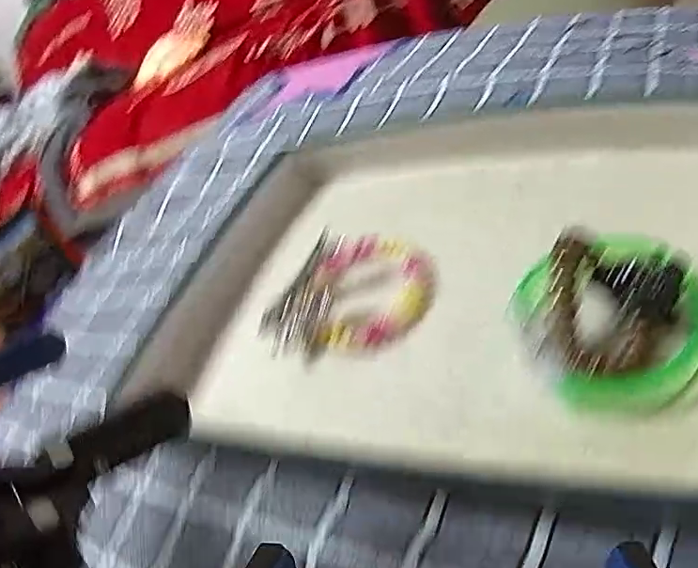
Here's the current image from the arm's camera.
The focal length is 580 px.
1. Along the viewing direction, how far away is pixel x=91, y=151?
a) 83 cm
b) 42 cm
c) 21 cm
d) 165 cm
d)
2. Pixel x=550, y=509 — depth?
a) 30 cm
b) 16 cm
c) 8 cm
b)
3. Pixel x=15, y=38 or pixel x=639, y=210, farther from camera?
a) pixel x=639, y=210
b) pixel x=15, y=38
b)
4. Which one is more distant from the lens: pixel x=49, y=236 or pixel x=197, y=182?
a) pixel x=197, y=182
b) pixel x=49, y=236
b)
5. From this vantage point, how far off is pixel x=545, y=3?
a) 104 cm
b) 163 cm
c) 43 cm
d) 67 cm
d)
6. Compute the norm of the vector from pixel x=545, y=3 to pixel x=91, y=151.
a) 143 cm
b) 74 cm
a)
